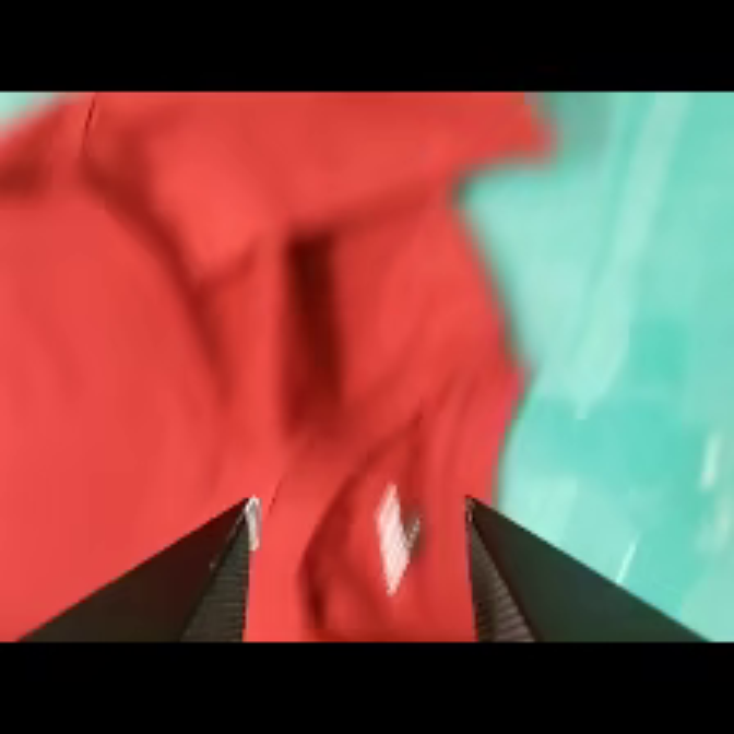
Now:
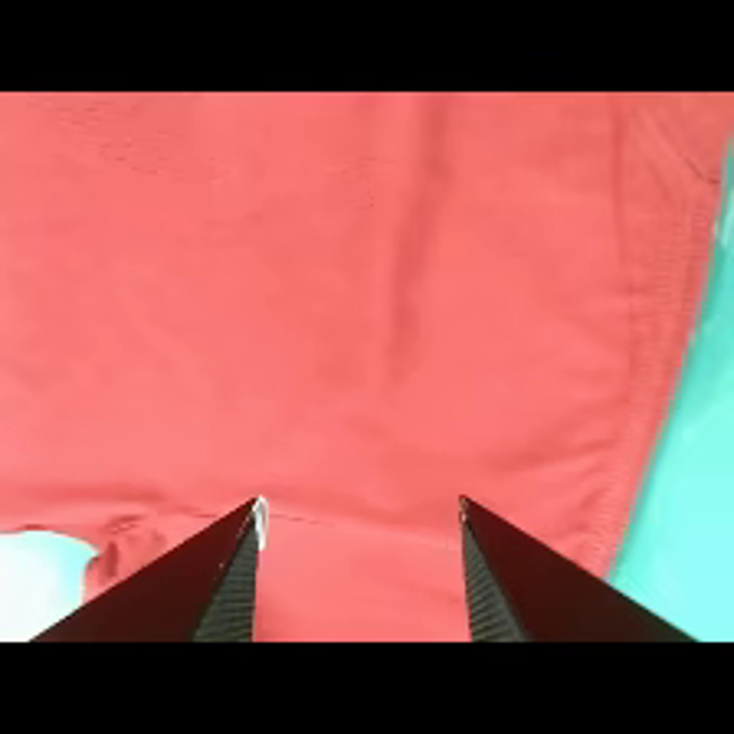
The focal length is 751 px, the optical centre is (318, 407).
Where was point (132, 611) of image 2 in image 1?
on the gripper
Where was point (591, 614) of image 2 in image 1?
on the gripper
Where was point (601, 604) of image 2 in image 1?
on the gripper
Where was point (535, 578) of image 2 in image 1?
on the gripper
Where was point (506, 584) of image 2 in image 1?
on the gripper
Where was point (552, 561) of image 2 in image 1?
on the gripper
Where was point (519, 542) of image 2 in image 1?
on the gripper
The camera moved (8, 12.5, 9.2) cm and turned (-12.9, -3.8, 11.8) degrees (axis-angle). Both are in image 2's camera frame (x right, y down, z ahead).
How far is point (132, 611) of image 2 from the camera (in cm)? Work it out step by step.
Match in image 1: it moves with the camera, so can't triangulate
Depth ≈ 11.1 cm
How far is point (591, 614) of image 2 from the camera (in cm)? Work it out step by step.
Match in image 1: it moves with the camera, so can't triangulate
Depth ≈ 11.0 cm
